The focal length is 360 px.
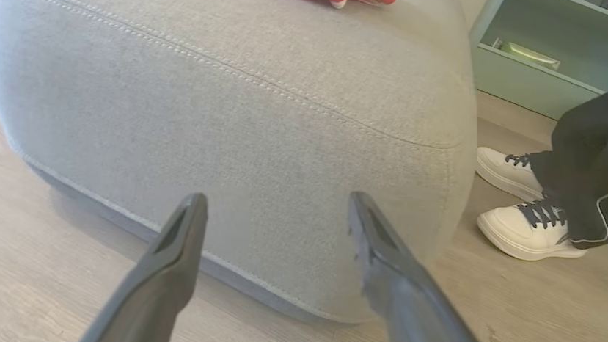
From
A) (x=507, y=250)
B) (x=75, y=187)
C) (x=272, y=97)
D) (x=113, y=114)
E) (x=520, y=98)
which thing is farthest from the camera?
(x=520, y=98)

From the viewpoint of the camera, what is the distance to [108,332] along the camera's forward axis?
2.54 inches

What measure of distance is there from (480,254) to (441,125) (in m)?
0.528

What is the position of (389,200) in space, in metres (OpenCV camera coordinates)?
(0.071, 0.025, 0.307)

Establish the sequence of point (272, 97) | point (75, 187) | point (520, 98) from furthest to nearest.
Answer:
1. point (520, 98)
2. point (75, 187)
3. point (272, 97)

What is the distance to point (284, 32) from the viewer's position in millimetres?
334

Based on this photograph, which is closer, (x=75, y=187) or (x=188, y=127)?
(x=188, y=127)

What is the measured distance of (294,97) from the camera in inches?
11.82

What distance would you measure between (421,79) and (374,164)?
0.361 feet

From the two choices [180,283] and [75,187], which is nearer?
[180,283]

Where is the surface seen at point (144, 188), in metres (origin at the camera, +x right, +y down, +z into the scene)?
(-0.176, 0.019, 0.386)

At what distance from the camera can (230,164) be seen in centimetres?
32.9

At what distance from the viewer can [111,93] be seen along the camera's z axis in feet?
1.103

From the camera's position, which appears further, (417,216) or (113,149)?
(113,149)

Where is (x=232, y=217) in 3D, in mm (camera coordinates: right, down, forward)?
(-73, 47, 361)

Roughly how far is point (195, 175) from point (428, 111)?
8.86 inches

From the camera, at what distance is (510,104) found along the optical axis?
57.56 inches

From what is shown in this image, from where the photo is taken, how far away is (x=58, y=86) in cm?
35.3

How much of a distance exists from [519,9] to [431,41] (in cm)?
124.0

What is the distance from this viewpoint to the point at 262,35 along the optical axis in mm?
325

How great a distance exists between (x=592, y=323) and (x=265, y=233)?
69.3 cm

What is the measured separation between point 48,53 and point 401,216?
1.220 ft

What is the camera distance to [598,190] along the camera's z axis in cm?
67.8
